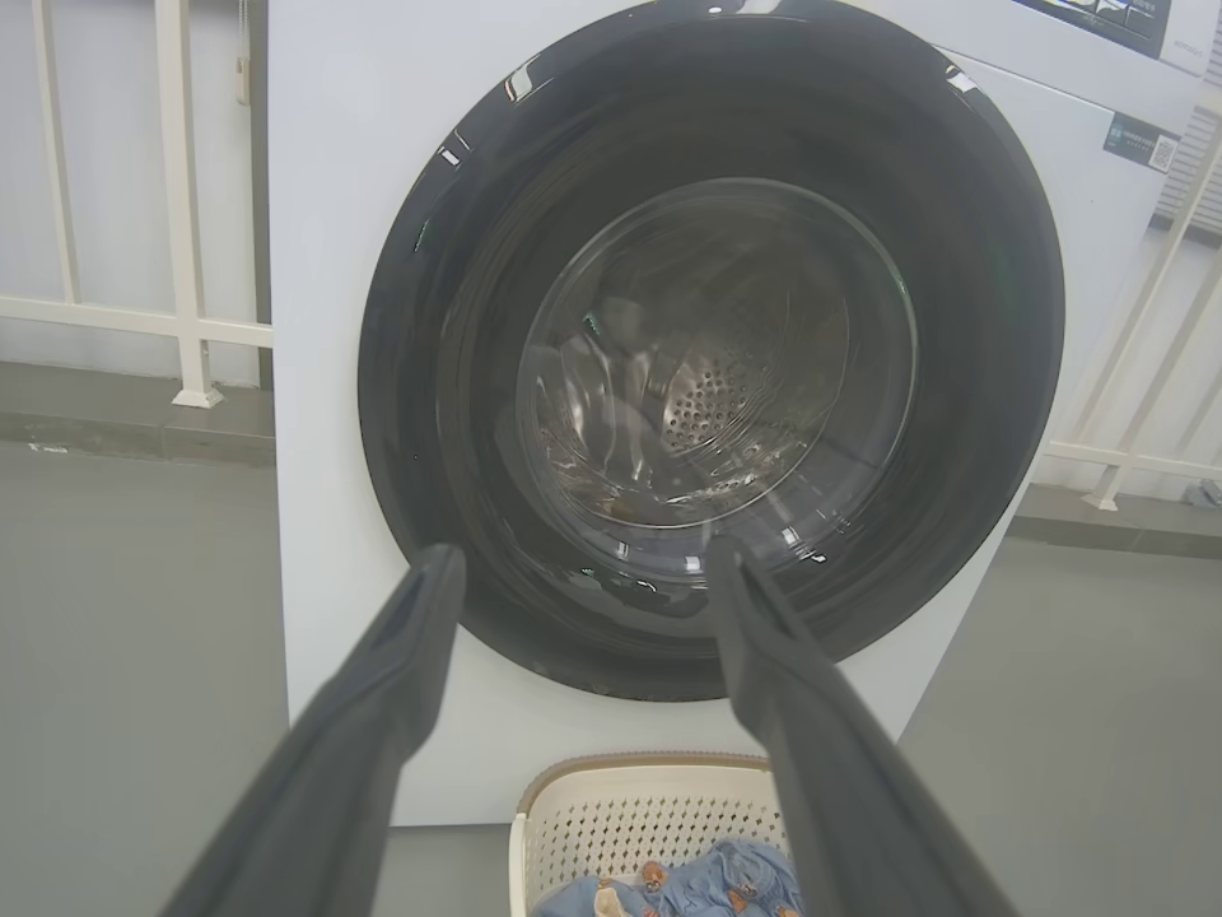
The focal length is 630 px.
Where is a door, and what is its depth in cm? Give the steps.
Position in the image: (971, 383)
Endpoints: (359, 350), (1060, 350)
Size in the image = 1060 − 359 = 701 px
Actual size ≈ 45.5 cm
Depth = focal length × actual size / size in the image = 630 × 45.5 / 701 = 40.9 cm
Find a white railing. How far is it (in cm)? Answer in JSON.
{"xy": [43, 307], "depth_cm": 103.5}
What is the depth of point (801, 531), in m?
0.513
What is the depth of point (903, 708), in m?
0.615
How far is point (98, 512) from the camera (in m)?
0.938
